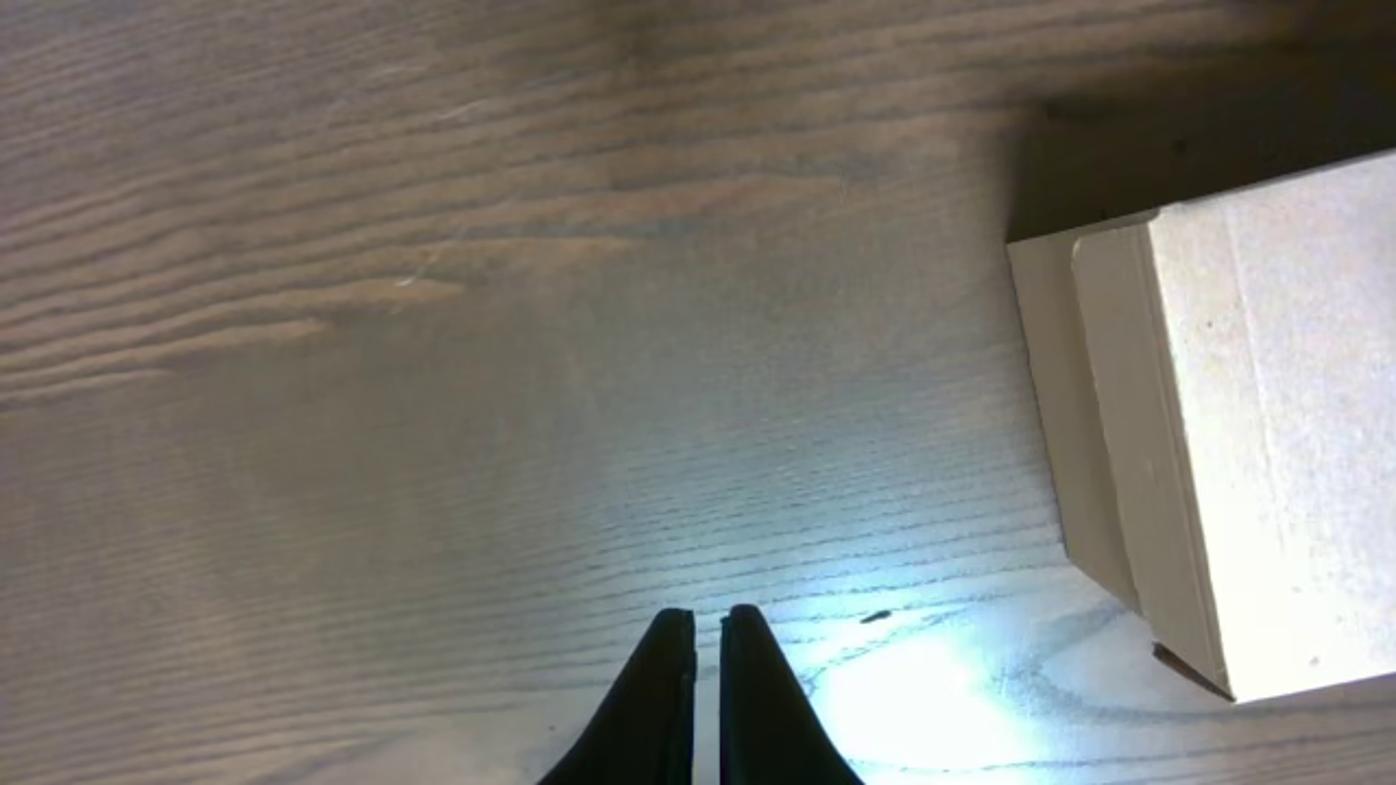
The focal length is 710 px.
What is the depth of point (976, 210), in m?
0.281
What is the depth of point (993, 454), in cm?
29.1
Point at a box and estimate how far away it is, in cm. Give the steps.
Pixel: (1209, 306)
Endpoints: (1200, 201), (1298, 691)
Apparent span = sqrt((1298 - 1200)**2 + (691 - 201)**2) = 500 px
Real span ~ 12.9 cm
Distance from the camera = focal length * real span / apparent span = 710 * 12.9 / 500 = 18.3 cm
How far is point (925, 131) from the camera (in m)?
0.279
